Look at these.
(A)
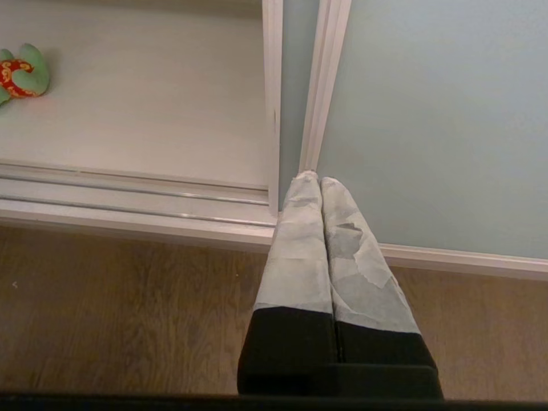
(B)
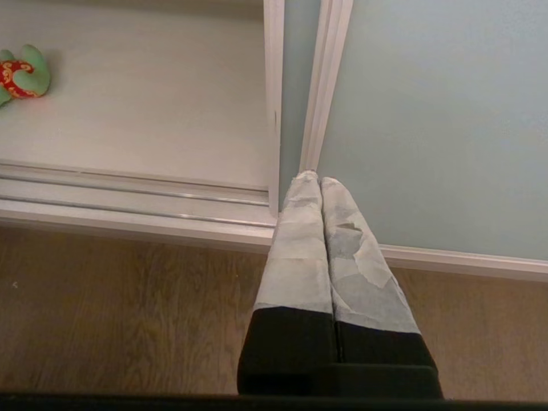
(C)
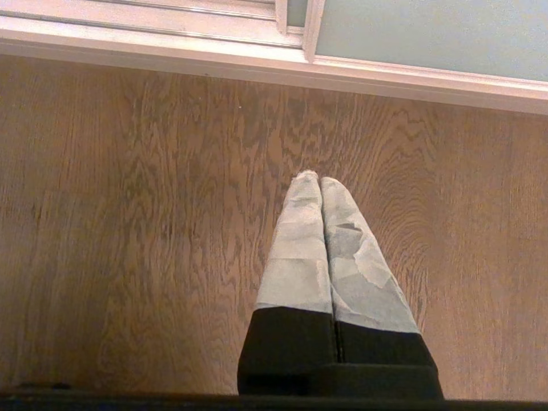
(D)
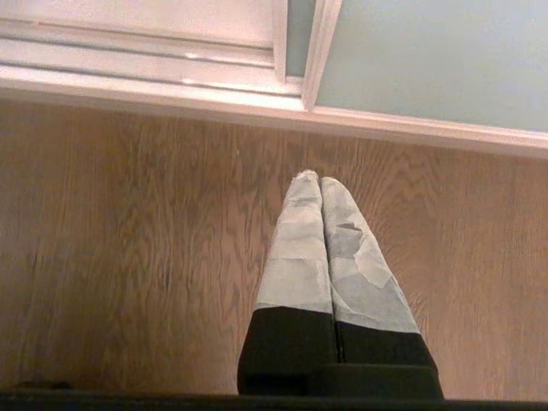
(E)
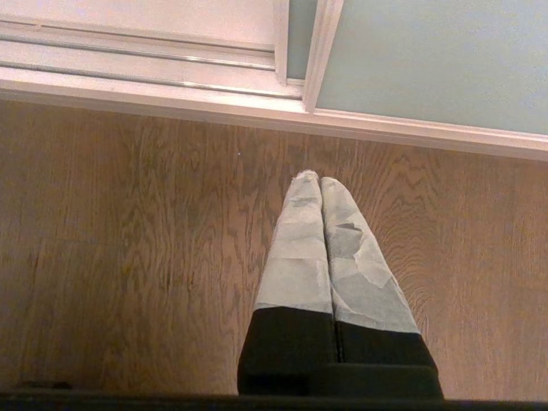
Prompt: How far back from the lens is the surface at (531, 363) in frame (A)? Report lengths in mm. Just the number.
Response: 676

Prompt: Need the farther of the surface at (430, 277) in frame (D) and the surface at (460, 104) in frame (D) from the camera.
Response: surface at (430, 277) in frame (D)

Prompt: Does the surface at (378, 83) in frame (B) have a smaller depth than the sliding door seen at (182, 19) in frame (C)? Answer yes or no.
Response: Yes

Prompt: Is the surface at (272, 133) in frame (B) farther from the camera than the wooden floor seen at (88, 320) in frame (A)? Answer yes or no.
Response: No

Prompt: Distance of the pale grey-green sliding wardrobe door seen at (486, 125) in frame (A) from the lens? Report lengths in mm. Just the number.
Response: 324

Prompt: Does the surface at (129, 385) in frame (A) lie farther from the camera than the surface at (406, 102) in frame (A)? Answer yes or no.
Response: Yes

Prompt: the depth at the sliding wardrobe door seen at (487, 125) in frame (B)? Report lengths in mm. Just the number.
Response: 324

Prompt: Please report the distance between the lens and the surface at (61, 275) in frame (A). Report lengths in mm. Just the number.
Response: 709

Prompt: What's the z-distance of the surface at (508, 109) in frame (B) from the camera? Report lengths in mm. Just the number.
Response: 302

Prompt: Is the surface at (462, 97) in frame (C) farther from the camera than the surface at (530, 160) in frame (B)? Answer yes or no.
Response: Yes

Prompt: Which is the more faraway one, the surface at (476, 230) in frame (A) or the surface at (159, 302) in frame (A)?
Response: surface at (159, 302) in frame (A)

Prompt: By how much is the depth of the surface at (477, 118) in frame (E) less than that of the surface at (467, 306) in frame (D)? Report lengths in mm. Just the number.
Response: 118

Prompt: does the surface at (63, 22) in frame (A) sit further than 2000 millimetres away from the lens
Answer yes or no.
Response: No

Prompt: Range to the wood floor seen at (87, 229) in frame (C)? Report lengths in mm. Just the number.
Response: 624

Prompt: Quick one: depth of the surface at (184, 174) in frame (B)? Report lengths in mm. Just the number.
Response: 711

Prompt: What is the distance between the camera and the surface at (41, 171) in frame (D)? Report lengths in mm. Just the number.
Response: 627

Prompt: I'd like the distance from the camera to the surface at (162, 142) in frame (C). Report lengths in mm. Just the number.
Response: 635

